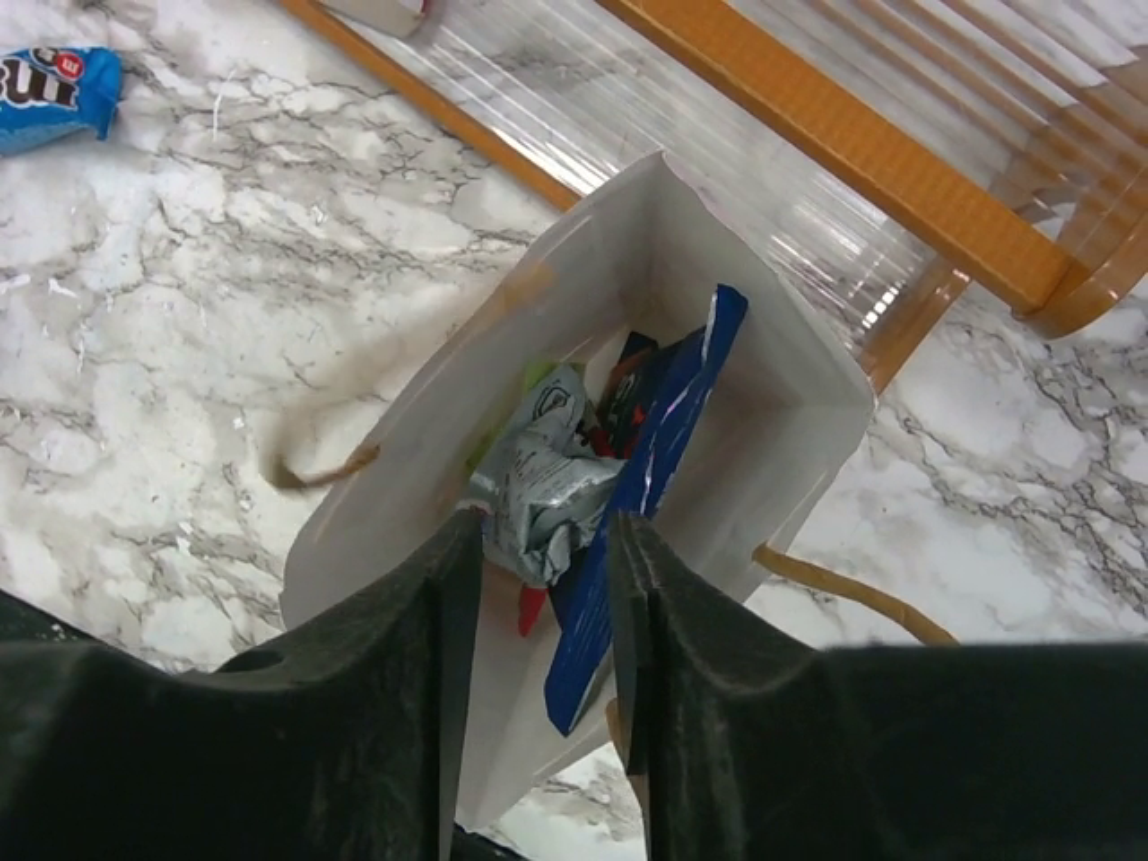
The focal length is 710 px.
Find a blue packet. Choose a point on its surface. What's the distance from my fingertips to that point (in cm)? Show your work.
Where the fingertips would meet: at (544, 520), depth ≈ 14.9 cm
Blue packet: at (58, 90), depth ≈ 36.2 cm
Forward = object depth - fingertip depth = 36.2 - 14.9 = 21.3 cm
Right of the fingertips ≈ -26.2 cm
Down from the fingertips ≈ -19.6 cm
Distance = √(forward² + right² + down²) = √(21.3² + (-26.2)² + (-19.6)²) = 39.0 cm
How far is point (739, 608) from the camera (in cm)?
9.1
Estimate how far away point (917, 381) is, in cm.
36.4
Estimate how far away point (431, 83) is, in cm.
37.4
